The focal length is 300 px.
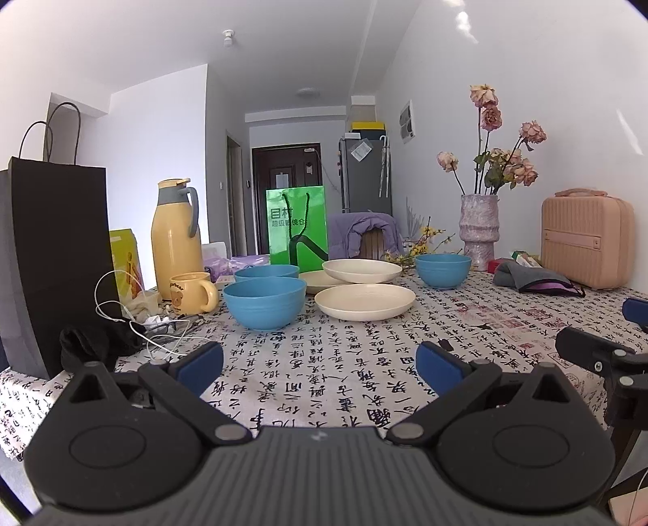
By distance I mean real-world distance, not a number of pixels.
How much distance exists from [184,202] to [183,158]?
254.0cm

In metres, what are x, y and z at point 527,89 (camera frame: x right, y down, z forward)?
(0.821, -0.719, 0.831)

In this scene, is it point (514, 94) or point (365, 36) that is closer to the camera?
point (514, 94)

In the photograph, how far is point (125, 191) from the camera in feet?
9.19

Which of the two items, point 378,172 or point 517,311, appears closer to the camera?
point 517,311

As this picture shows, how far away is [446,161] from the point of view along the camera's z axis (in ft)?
2.80

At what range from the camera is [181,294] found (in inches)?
23.05

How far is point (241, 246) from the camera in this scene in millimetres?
4323

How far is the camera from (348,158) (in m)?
3.27

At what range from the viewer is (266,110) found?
4.37 m

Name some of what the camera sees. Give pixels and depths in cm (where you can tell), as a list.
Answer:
- tilted plate (361, 270)
- yellow mug (192, 292): 58.9 cm
- yellow thermos (175, 232): 68.8 cm
- green bag (298, 226): 86.1 cm
- black paper bag (52, 262)
- pink case (587, 239)

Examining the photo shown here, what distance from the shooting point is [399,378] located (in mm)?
329

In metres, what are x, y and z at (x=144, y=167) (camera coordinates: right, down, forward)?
(-1.918, -1.117, 2.761)

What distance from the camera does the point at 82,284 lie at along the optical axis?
1.285ft

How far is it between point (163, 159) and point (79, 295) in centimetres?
295.6

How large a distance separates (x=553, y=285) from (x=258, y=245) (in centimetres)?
474.5

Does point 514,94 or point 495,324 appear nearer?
point 495,324

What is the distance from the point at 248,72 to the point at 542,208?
3.43 metres
